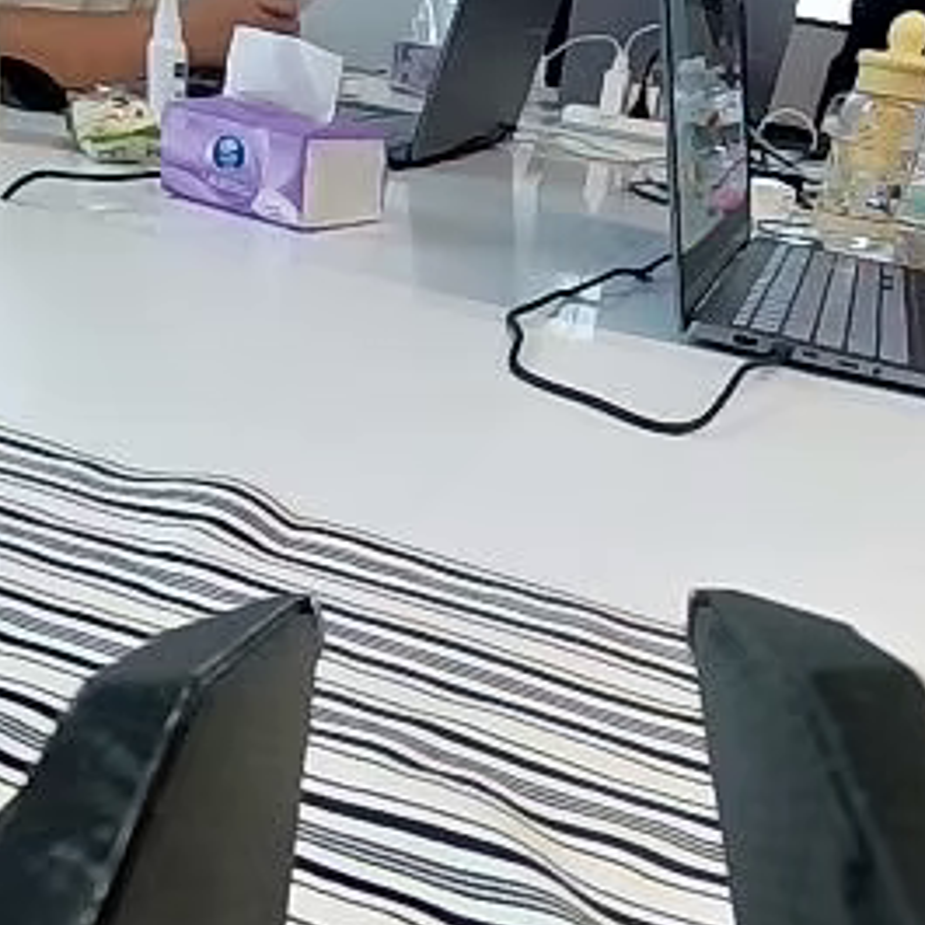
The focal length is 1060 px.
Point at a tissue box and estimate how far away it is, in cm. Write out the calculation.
Position in the image: (249, 158)
Opposite edges: (161, 140), (382, 190)
Size in the image = √((382 - 161)² + (190 - 140)²) = 227 px
True size ≈ 15.3 cm
Distance = focal length × true size / size in the image = 1060 × 15.3 / 227 = 71.4 cm
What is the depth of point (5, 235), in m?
0.59
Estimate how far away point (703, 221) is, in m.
0.68
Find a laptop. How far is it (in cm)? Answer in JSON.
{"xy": [846, 315], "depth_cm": 68.6}
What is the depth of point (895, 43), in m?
0.94
